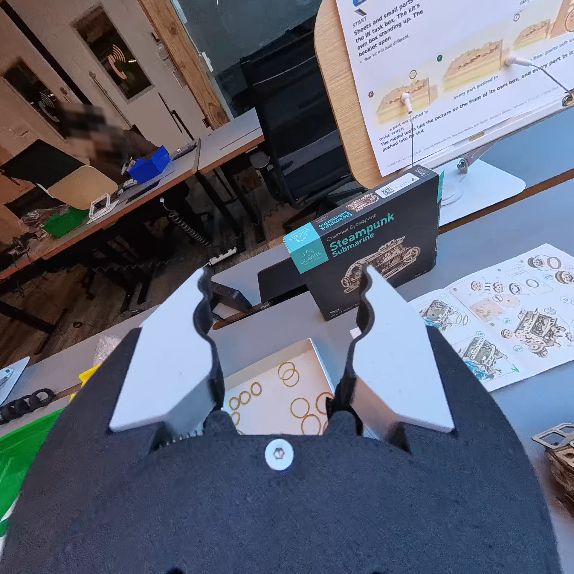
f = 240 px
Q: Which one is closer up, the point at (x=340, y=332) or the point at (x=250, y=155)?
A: point at (x=340, y=332)
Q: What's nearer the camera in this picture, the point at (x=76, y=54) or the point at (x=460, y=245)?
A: point at (x=460, y=245)
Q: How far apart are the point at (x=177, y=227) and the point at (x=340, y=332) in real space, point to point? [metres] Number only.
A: 2.83
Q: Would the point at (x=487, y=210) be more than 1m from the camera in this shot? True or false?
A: false
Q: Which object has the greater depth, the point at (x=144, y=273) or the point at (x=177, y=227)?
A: point at (x=177, y=227)
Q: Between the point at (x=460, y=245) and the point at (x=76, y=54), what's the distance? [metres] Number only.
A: 4.80
